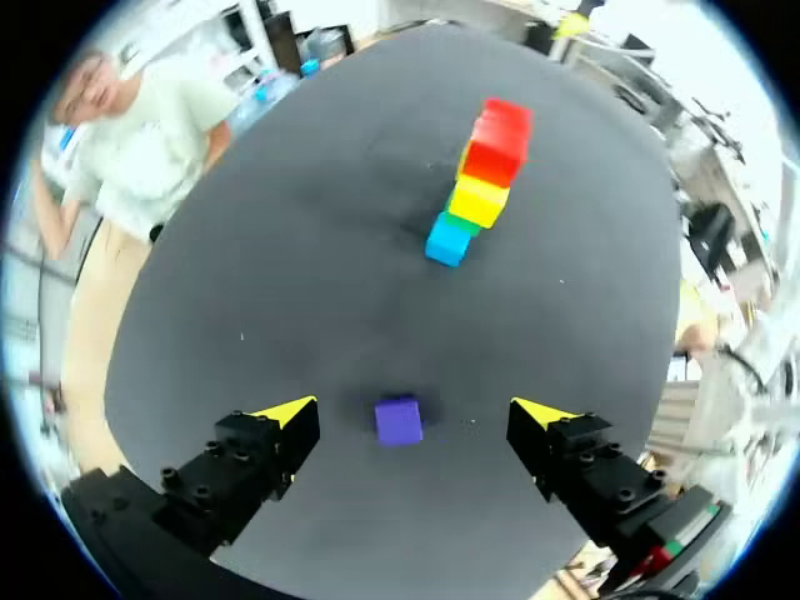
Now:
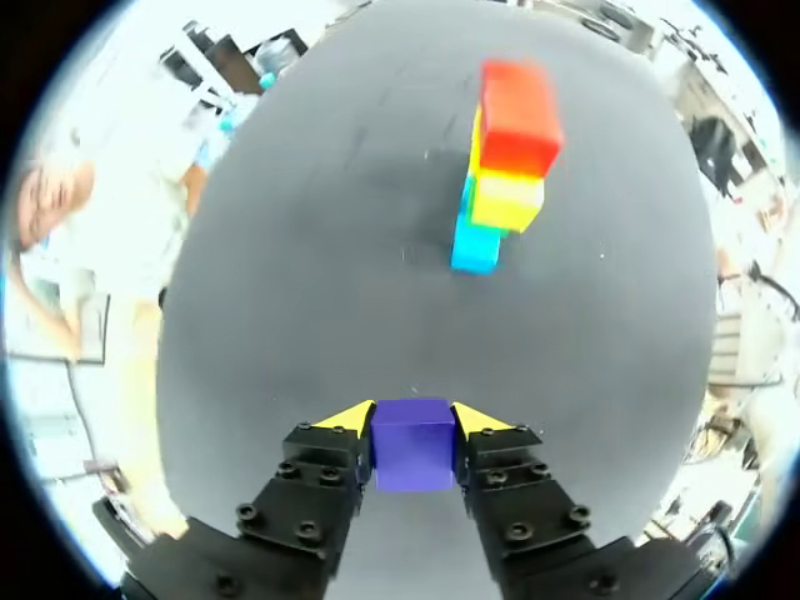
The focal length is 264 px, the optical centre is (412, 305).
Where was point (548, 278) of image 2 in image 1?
[506, 285]
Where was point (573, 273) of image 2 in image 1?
[530, 286]
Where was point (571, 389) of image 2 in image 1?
[514, 389]
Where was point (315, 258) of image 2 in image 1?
[310, 227]
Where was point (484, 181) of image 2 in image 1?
[461, 183]
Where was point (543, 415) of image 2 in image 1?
[483, 407]
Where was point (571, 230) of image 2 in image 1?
[536, 251]
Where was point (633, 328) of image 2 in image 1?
[581, 347]
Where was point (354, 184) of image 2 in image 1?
[359, 175]
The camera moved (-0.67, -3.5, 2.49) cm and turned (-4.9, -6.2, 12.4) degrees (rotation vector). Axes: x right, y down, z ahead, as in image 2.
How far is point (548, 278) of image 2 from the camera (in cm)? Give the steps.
Same point in image 1: (506, 285)
Lens distortion: too large to triangulate
Estimated depth ≈ 18.7 cm
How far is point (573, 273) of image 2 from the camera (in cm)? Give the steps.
Same point in image 1: (530, 286)
Lens distortion: too large to triangulate
Estimated depth ≈ 18.5 cm
